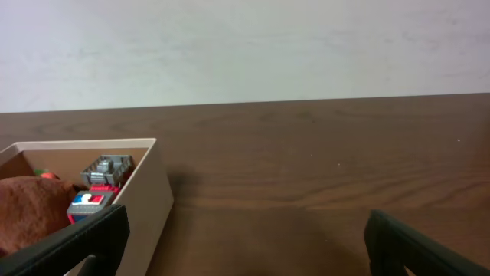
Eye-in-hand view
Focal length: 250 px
The left/right gap between the gripper fingers and the truck at pixel (x=96, y=191) measures 15.4 centimetres left.
Only counting the approach direction, the truck at pixel (x=96, y=191) is forward of the fingertip plane by 13.9 centimetres.
To grasp the plush at pixel (x=31, y=211), the jaws have to slide left.
